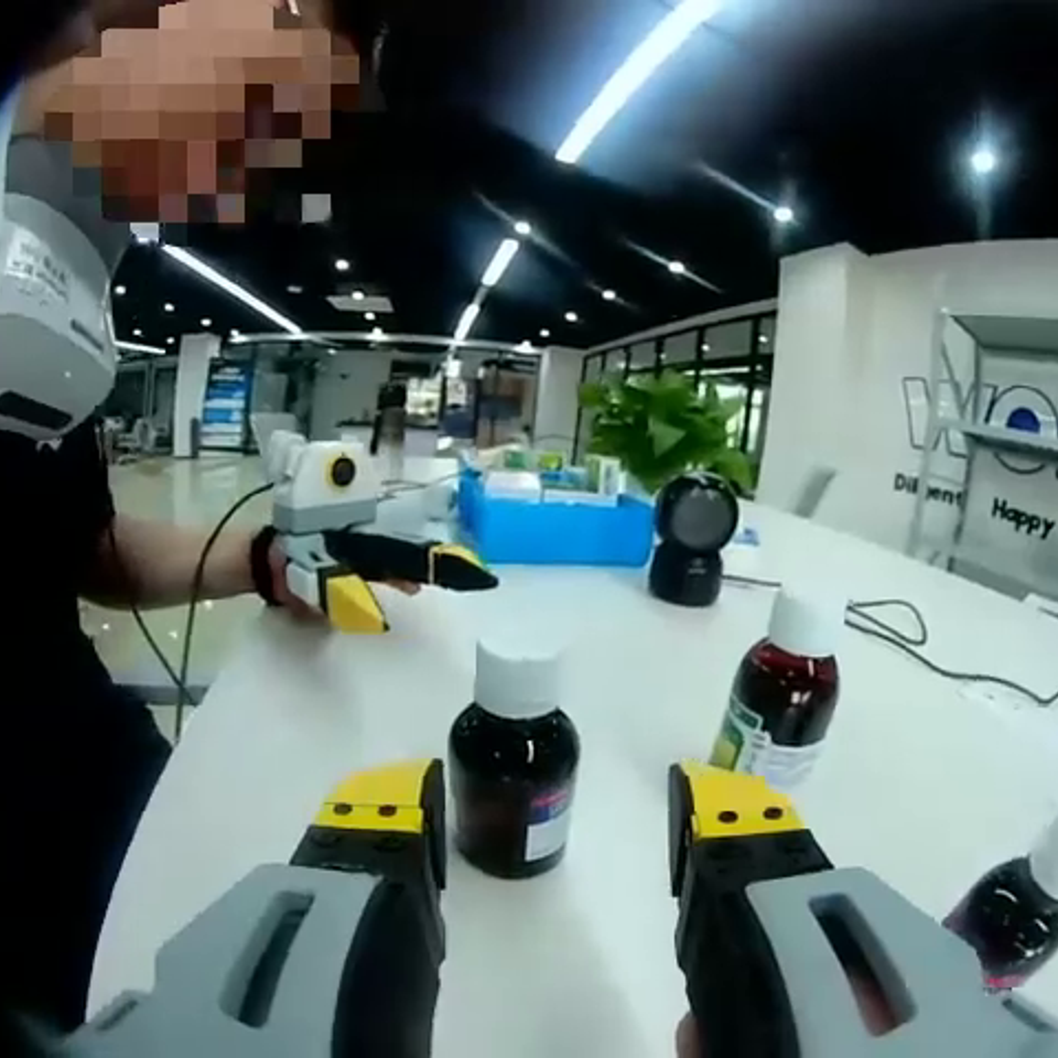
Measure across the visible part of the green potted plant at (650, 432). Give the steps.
Actual size ≈ 26.0 cm
Edges: (591, 432), (728, 432)
Size in the image = 728 − 591 = 137 px
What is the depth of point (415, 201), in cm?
295.8
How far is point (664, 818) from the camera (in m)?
0.189
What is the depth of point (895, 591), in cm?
59.3
